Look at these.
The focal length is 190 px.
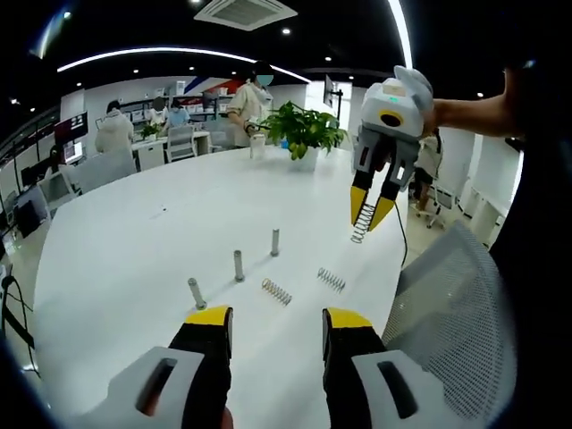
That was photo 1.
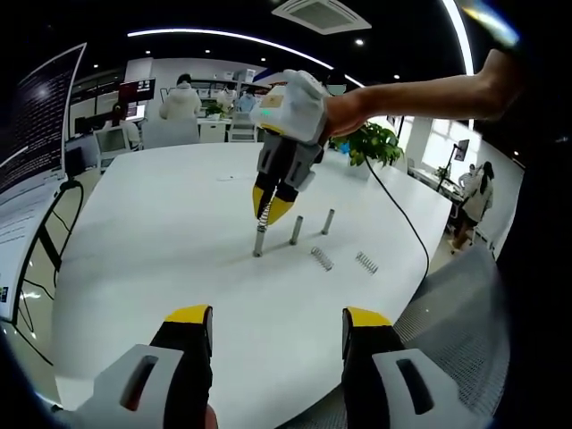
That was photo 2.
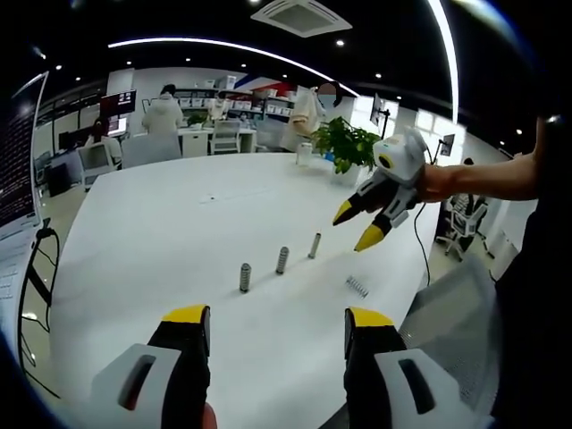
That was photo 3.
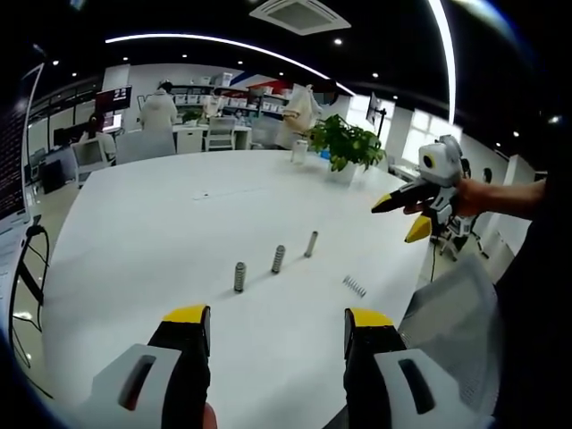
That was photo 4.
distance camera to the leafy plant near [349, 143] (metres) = 0.759
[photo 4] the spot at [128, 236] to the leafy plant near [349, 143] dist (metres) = 0.872
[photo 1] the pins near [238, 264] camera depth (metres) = 0.275
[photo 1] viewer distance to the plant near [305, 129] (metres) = 0.745
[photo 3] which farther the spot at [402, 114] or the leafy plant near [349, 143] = spot at [402, 114]
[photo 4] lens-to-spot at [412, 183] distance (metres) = 0.285
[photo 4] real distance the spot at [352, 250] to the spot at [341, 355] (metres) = 0.268
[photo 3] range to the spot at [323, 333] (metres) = 0.244
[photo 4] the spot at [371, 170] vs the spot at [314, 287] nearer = spot at [314, 287]
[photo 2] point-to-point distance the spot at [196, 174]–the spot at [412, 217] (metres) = 0.822
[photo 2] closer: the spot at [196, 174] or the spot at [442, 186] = spot at [196, 174]
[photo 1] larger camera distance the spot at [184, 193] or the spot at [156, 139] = spot at [156, 139]
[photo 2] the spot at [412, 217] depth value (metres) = 0.622
